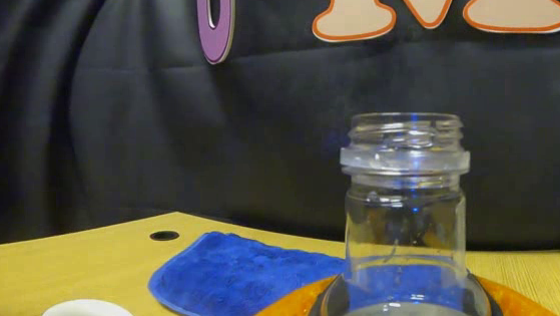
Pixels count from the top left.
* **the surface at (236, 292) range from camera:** 11.2 in.
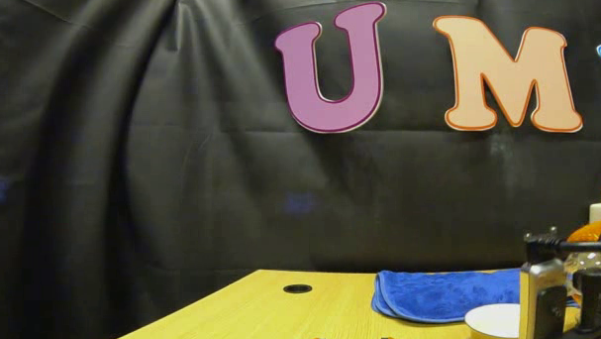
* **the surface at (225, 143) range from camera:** 28.3 in.
